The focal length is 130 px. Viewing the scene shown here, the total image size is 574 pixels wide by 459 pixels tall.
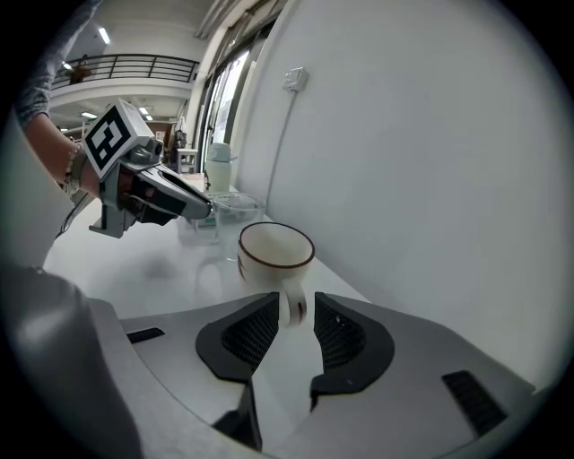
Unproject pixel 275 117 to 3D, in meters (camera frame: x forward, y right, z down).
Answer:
(0.465, -0.061, -0.452)

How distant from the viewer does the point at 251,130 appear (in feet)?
1.907

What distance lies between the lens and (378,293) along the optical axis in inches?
12.15

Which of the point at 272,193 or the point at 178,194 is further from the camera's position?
the point at 272,193

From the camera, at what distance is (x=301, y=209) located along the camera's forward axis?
0.456 meters

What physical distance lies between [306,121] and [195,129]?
4.248m

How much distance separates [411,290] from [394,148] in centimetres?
34.7

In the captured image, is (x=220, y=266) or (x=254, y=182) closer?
(x=220, y=266)

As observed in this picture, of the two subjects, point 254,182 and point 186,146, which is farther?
point 186,146

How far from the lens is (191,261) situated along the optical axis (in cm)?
19.0

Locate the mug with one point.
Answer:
(274, 251)

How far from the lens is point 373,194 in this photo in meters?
0.296

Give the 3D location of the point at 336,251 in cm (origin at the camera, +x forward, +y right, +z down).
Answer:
(38.8, 13.7, 7.0)

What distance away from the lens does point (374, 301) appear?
0.315 metres

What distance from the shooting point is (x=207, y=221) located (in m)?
0.268

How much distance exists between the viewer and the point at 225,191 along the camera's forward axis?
0.395 meters

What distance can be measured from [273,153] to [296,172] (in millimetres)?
156

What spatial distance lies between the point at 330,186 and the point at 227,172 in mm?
309
